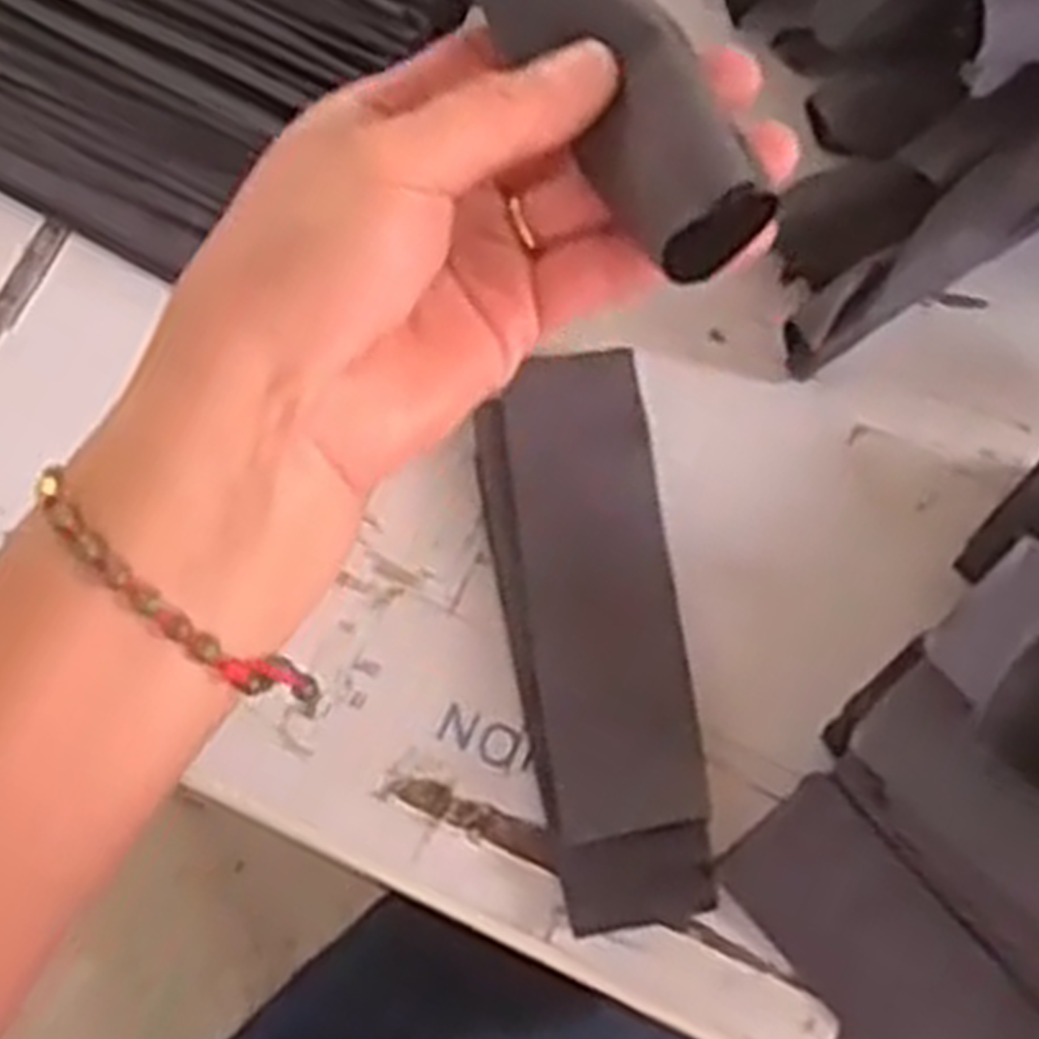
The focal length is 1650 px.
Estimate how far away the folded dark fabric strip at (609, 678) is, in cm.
50.5
